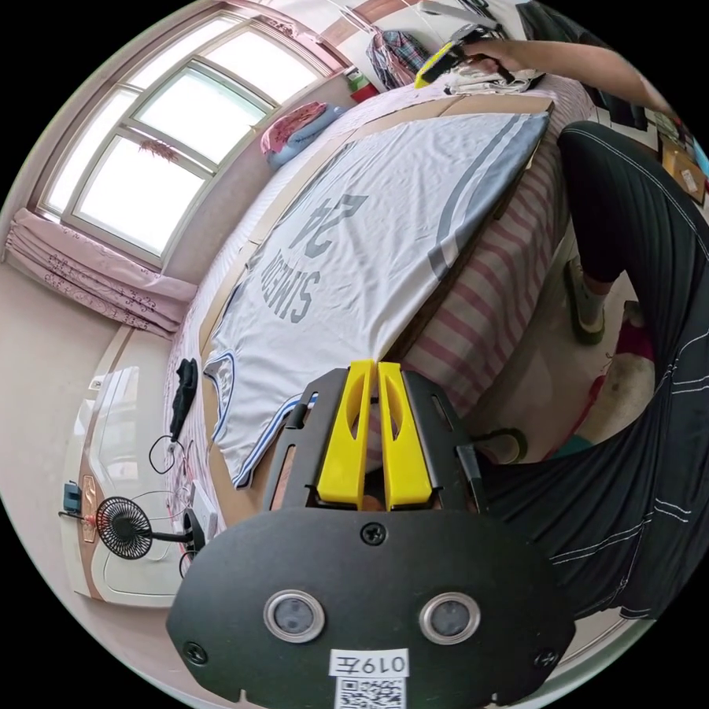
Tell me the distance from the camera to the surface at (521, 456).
about 639 mm

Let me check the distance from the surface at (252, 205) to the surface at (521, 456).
about 2804 mm

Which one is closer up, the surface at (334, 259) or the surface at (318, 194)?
the surface at (334, 259)

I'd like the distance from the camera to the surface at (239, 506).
about 383 mm

